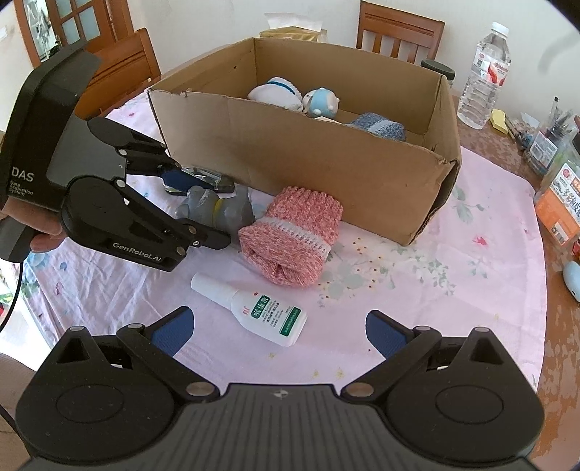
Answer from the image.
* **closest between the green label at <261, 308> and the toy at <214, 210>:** the green label
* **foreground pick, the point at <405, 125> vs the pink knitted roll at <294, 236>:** the pink knitted roll at <294, 236>
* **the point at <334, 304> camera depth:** 206 millimetres
